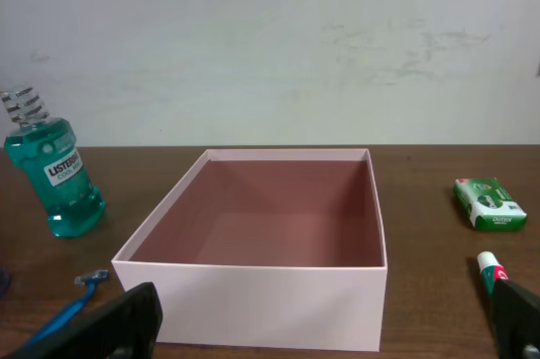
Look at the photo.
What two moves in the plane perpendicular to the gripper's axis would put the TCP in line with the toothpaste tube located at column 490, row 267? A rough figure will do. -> 0.16 m right, 0.13 m down
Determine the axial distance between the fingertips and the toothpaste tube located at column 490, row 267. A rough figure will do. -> 0.17 m
